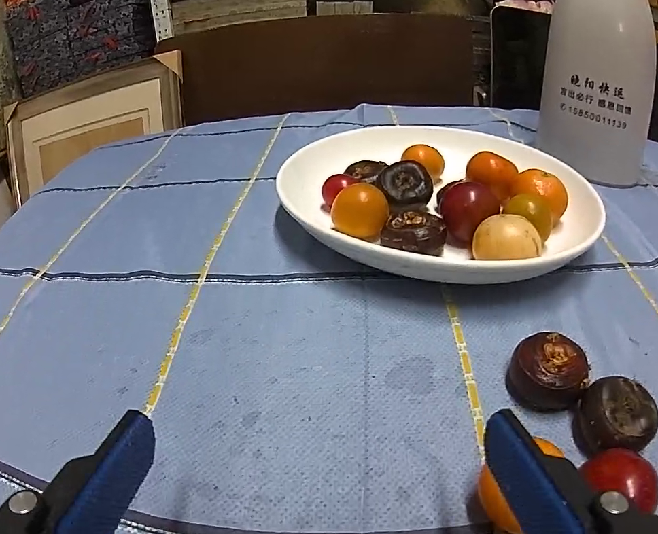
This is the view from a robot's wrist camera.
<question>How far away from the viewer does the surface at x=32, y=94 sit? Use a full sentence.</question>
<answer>In camera coordinates, the surface at x=32, y=94 has a depth of 1.100 meters.</answer>
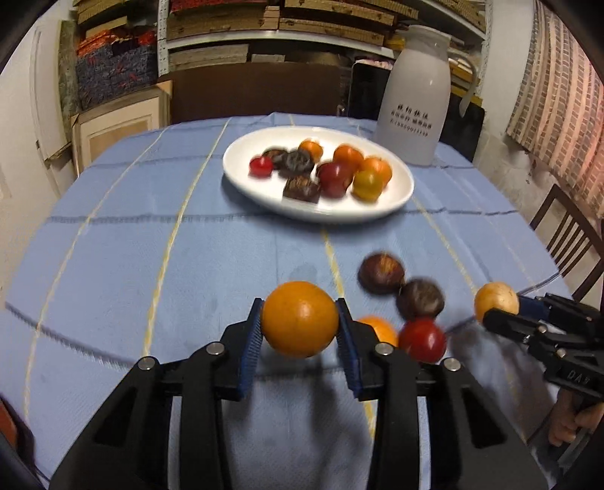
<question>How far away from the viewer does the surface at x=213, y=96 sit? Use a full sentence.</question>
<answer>In camera coordinates, the surface at x=213, y=96 has a depth of 0.860 meters.</answer>
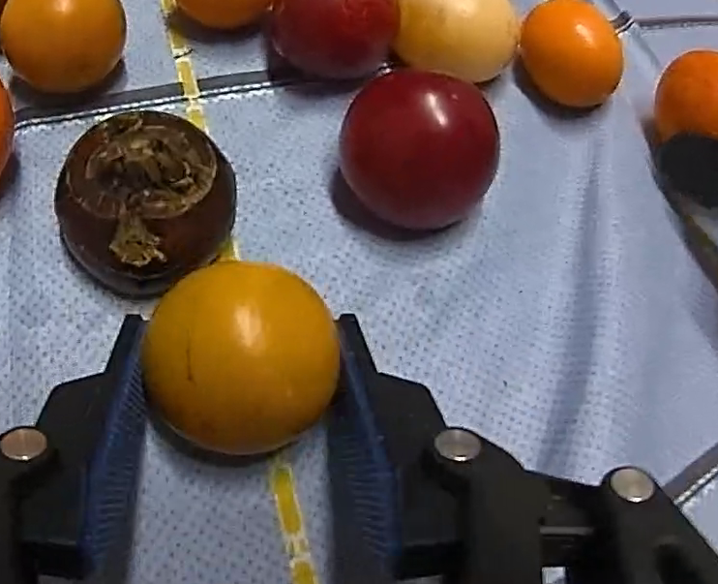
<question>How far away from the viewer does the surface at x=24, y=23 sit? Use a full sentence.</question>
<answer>In camera coordinates, the surface at x=24, y=23 has a depth of 0.126 meters.</answer>
